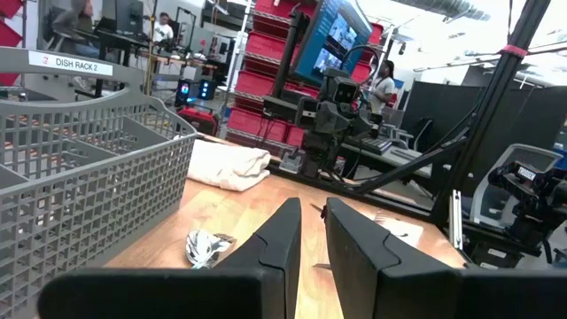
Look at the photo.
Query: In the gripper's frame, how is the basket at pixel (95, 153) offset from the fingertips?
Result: 21.8 centimetres to the left / 4.1 centimetres down / 19.7 centimetres forward
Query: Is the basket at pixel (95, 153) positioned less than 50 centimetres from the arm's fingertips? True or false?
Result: true
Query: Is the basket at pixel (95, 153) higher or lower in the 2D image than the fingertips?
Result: higher
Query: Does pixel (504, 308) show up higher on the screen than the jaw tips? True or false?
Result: false
